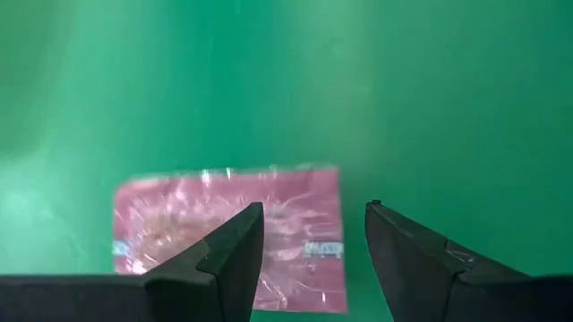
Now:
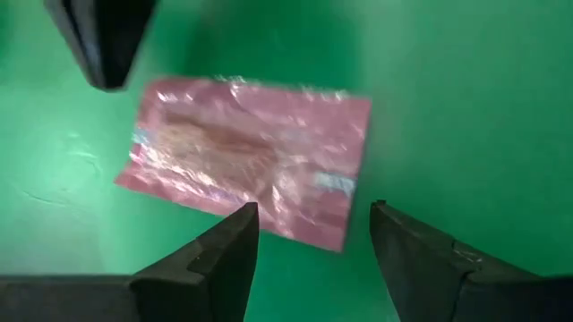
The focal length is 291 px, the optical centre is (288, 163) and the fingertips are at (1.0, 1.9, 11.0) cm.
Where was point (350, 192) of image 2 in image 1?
[340, 254]
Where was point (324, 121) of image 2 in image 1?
[300, 194]
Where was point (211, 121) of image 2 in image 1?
[192, 216]
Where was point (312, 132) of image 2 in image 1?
[292, 207]
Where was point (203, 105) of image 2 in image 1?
[180, 203]
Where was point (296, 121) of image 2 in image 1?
[275, 199]
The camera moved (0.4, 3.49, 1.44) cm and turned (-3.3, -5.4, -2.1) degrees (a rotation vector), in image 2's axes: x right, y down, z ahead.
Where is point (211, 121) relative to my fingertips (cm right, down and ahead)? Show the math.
Match in image 1: (192, 216)
Lens distortion: small
Corrected for the turn = (192, 216) rotated by (3.3, 5.4, 2.1) degrees = (221, 195)
Disparity in y = 195 - 121 = 74 px
Pixels from centre = 195 - 163 = 32 px
Depth = (focal length × move down - pixels from centre × move ahead) / disparity = (291 × 3.49 - 32 × 1.44) / 74 = (1015.59 - 46.08) / 74 = 969.51 / 74 = 13.1 cm
Right of the camera = (x - centre x) × depth / focal length = (211 - 288) × 13.1 / 291 = -3.5 cm
Down from the camera = (y - centre y) × depth / focal length = (121 - 163) × 13.1 / 291 = -1.9 cm
From the fingertips = (right, down, depth) - fingertips = (-3.5, -1.9, 13.1) - (1.0, 1.9, 11.0) = (-4.5, -3.8, 2.1) cm
Is that point where the fingertips would close? no
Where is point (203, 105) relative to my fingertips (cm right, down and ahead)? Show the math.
Match in image 1: (180, 203)
Lens distortion: small
Corrected for the turn = (180, 203) rotated by (3.3, 5.4, 2.1) degrees = (210, 182)
Disparity in y = 182 - 105 = 77 px
Pixels from centre = 182 - 163 = 19 px
Depth = (focal length × move down - pixels from centre × move ahead) / disparity = (291 × 3.49 - 19 × 1.44) / 77 = (1015.59 - 27.36) / 77 = 988.23 / 77 = 12.8 cm
Right of the camera = (x - centre x) × depth / focal length = (203 - 288) × 12.8 / 291 = -3.7 cm
Down from the camera = (y - centre y) × depth / focal length = (105 - 163) × 12.8 / 291 = -2.6 cm
From the fingertips = (right, down, depth) - fingertips = (-3.7, -2.6, 12.8) - (1.0, 1.9, 11.0) = (-4.7, -4.5, 1.8) cm
Is that point where the fingertips would close? no
